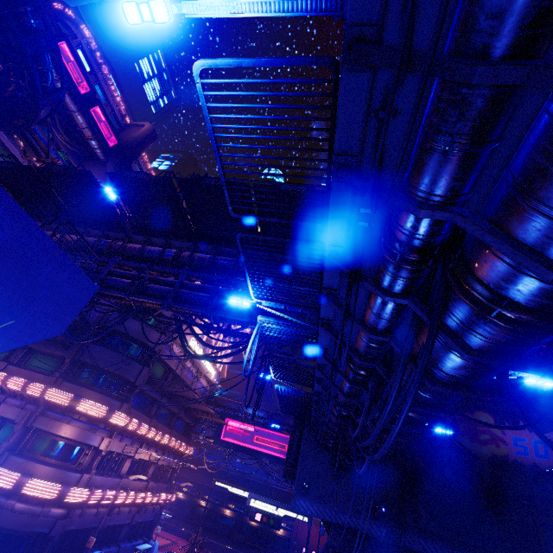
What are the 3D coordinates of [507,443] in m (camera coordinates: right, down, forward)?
(17.65, 12.76, 21.11)

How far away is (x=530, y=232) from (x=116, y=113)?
68.1 m

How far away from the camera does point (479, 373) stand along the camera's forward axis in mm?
4934

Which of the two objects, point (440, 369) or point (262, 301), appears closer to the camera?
point (440, 369)

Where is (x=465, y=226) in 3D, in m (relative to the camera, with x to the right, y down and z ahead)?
(2.35, -0.62, 3.44)

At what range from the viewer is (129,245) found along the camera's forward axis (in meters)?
18.3

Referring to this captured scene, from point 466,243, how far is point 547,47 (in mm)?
2244

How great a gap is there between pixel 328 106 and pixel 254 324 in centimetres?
1083

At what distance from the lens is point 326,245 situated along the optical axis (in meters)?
5.92

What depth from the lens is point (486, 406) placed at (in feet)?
74.4

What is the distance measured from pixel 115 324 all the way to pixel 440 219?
16712 millimetres

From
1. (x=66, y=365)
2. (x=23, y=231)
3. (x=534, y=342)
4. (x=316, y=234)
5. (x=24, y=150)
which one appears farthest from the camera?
(x=24, y=150)

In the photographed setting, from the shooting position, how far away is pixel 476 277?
3.80m

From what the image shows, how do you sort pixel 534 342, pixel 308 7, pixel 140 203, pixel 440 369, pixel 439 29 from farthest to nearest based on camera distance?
pixel 140 203 → pixel 440 369 → pixel 534 342 → pixel 308 7 → pixel 439 29

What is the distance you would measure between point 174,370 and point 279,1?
1191 inches

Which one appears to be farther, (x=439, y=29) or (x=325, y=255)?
(x=325, y=255)

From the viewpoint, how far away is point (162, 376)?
27.7 m

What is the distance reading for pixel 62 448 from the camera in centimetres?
1881

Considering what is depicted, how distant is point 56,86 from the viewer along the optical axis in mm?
39000

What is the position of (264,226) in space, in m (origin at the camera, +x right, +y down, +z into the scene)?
(-0.66, -2.80, 15.57)

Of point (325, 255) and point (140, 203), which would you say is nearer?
point (325, 255)

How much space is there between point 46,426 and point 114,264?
474 inches

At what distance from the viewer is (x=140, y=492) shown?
2473cm
